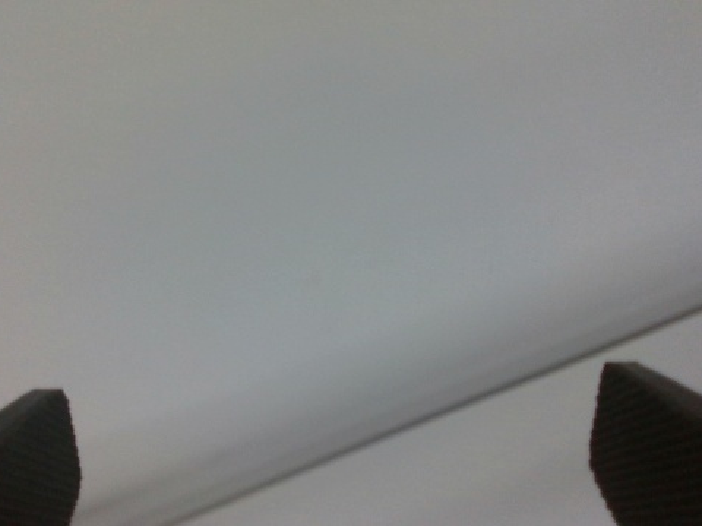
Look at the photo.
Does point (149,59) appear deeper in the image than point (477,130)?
no
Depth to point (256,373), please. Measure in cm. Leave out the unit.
63.9
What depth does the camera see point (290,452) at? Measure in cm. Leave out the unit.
70.3
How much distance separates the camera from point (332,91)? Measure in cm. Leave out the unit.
53.6
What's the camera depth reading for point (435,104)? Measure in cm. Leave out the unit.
57.4
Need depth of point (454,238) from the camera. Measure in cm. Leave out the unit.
64.8
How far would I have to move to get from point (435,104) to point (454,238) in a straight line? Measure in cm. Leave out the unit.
13.8
